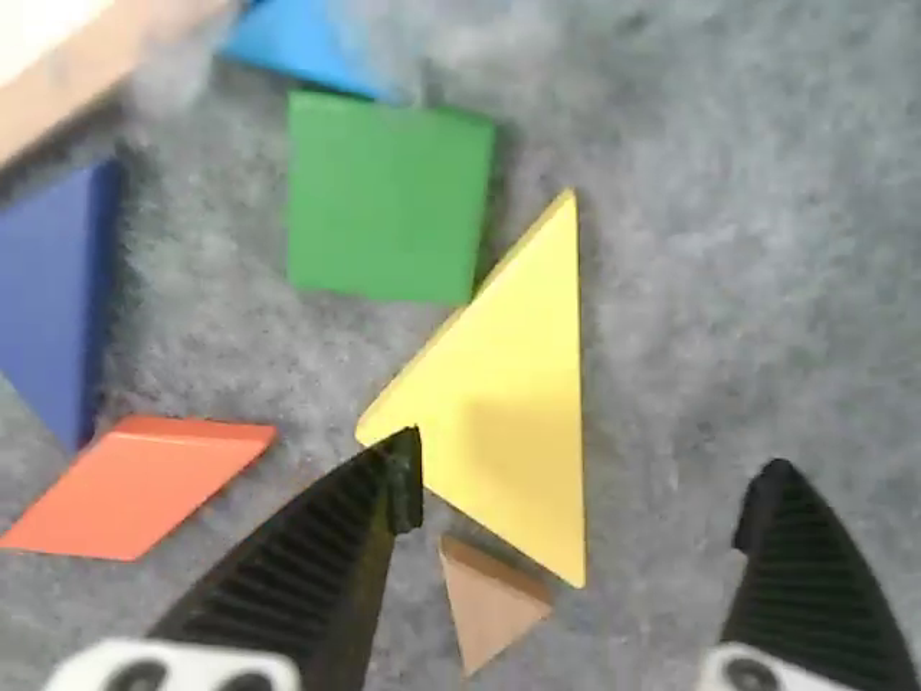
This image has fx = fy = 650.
The camera depth at the yellow triangle at (511, 396) is 5 inches.
Between the green square at (384, 195) and the small brown triangle at (490, 603), the greater distance from the camera belongs to the small brown triangle.
